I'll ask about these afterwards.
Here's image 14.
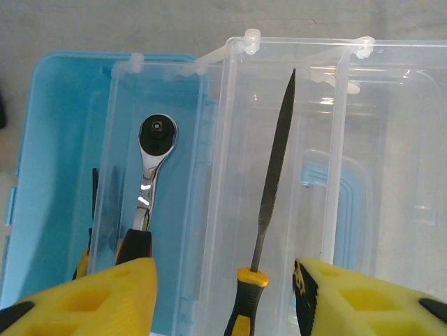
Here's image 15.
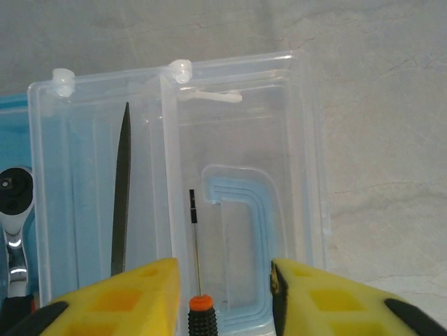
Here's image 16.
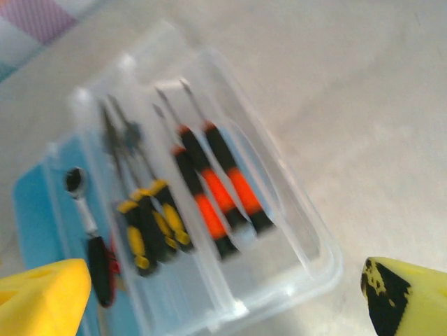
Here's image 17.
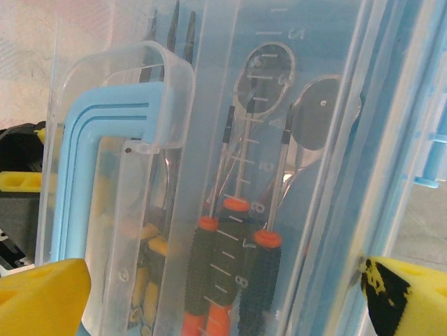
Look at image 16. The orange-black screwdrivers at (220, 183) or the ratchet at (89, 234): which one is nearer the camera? Looks like the orange-black screwdrivers.
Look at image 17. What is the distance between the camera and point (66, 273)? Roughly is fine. It's about 8 cm away.
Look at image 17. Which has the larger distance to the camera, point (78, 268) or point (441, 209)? The farther one is point (441, 209).
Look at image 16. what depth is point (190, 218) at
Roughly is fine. It's roughly 21 cm from the lens.
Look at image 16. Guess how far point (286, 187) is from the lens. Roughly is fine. Its depth is about 30 cm.
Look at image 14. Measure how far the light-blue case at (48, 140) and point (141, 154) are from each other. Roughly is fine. Somewhere around 12 cm.
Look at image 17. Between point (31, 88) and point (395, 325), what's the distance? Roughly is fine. Close to 50 cm.
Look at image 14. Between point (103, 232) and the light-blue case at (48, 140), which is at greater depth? Farther: the light-blue case at (48, 140)
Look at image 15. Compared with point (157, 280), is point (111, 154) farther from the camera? Yep.
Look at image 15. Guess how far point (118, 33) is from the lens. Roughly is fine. It's about 26 cm away.
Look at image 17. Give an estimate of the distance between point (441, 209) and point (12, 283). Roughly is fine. ~19 cm
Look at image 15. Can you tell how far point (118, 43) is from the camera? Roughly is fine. 26 cm.
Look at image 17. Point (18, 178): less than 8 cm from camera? Nope.
